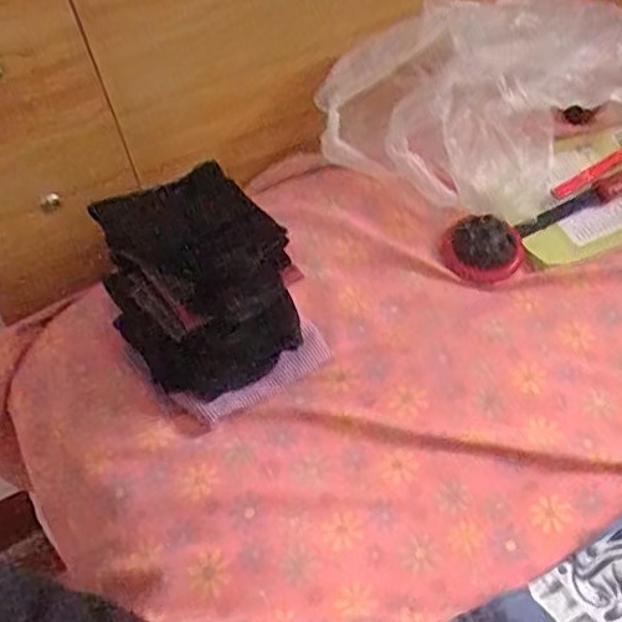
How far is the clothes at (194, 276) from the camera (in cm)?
57.7
